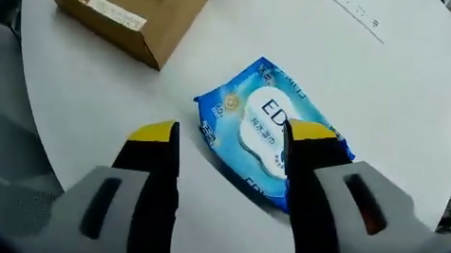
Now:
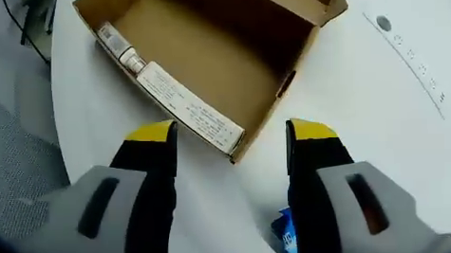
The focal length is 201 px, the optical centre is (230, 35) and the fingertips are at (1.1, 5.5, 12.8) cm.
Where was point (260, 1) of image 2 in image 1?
out of view
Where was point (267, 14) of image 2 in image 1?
out of view
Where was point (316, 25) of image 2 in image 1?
out of view
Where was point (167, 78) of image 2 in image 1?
[106, 2]
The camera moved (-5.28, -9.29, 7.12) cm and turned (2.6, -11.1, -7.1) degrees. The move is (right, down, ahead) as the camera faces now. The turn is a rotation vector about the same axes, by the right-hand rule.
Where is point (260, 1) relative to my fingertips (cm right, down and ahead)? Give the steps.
In image 1: out of view, so can't triangulate
Estimated depth ≈ 22.5 cm
Right of the camera = (x - centre x) · depth / focal length = (260 - 230) · 22.5 / 201 = 3.4 cm
Down from the camera = (y - centre y) · depth / focal length = (1 - 35) · 22.5 / 201 = -3.8 cm
Offset = (right, down, depth) - fingertips = (3.4, -3.8, 22.5) - (1.1, 5.5, 12.8) = (2.3, -9.3, 9.7) cm
Would the fingertips close on that exact spot? no
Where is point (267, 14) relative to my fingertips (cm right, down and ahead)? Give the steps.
In image 1: out of view, so can't triangulate
Estimated depth ≈ 23.1 cm
Right of the camera = (x - centre x) · depth / focal length = (267 - 230) · 23.1 / 201 = 4.3 cm
Down from the camera = (y - centre y) · depth / focal length = (14 - 35) · 23.1 / 201 = -2.4 cm
Offset = (right, down, depth) - fingertips = (4.3, -2.4, 23.1) - (1.1, 5.5, 12.8) = (3.2, -7.9, 10.3) cm
Would the fingertips close on that exact spot? no
